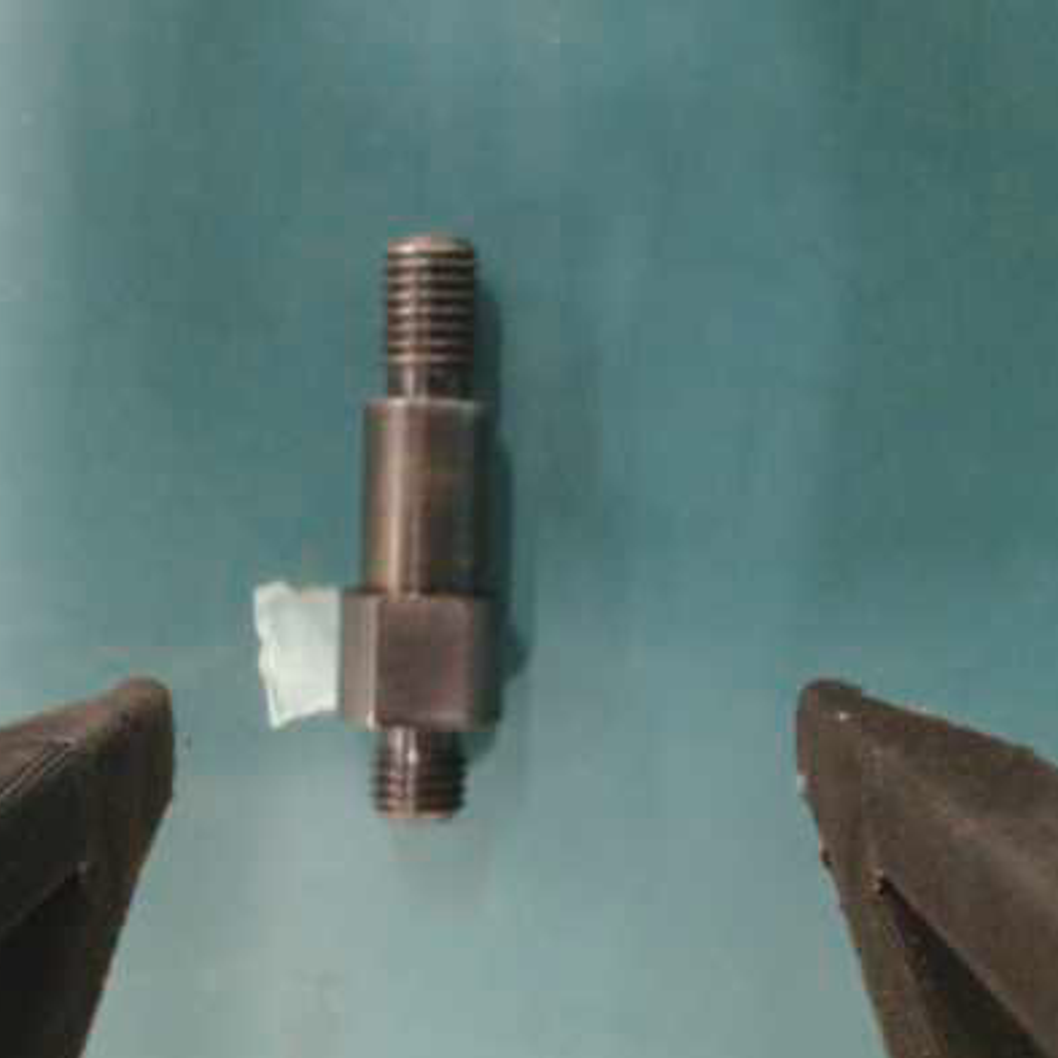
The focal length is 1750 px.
<question>How wide does the dark threaded shaft at column 418, row 765 measure?</question>
<answer>0.4 in</answer>
<question>Guess how far the dark threaded shaft at column 418, row 765 is from the lens.</question>
<answer>7.8 in</answer>
